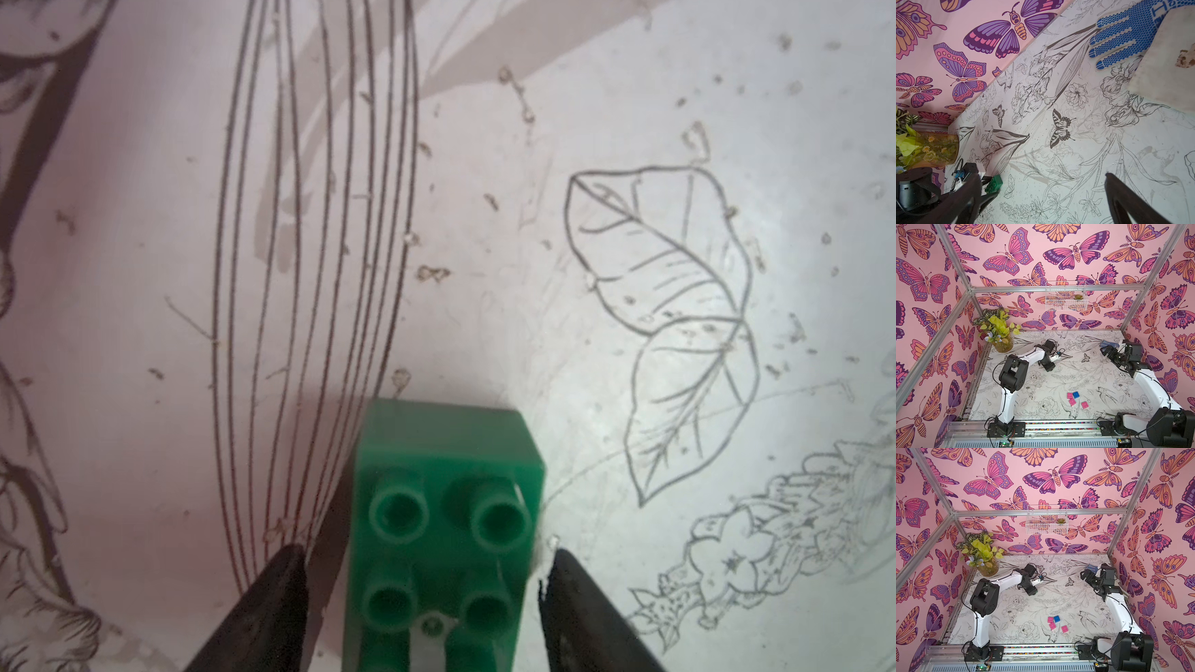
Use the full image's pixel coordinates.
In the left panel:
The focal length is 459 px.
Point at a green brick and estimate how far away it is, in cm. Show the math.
Position in the image: (439, 551)
Opposite edges: (348, 565), (528, 577)
Span in the image = √((528 - 348)² + (577 - 565)²) = 180 px
Physical span ≈ 3.1 cm
Depth = focal length × physical span / span in the image = 459 × 3.1 / 180 = 7.9 cm
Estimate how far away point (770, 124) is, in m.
0.083
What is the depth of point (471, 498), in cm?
7.5
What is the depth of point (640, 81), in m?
0.081
